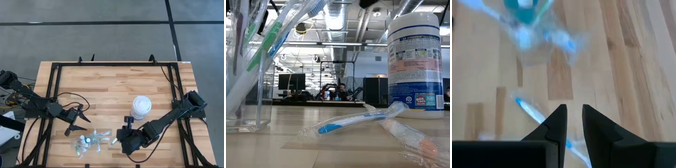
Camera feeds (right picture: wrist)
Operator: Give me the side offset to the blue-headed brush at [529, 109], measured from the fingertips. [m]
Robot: Left 0.061 m.
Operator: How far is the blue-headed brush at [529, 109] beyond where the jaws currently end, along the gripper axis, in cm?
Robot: About 12.4 cm.
